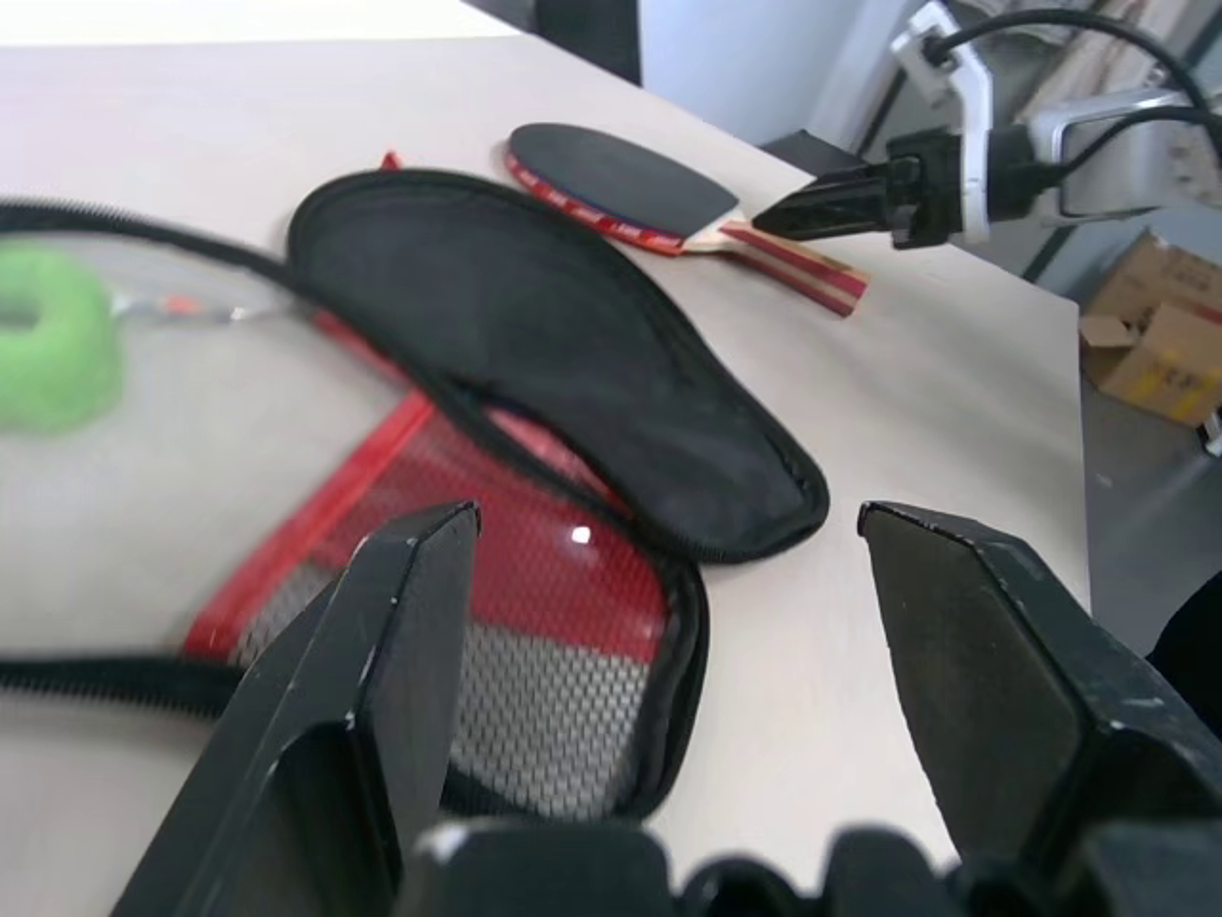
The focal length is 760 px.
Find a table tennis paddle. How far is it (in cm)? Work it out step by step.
Location: (642, 199)
Endpoints: (509, 144), (865, 287)
Size in pixels = sqrt((865 - 509)**2 + (287 - 144)**2) = 384 px
Actual size ~ 24.6 cm
Distance = focal length * actual size / size in pixels = 760 * 24.6 / 384 = 48.7 cm
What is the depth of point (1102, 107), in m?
0.354
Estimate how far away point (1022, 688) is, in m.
0.067
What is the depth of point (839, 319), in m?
0.463
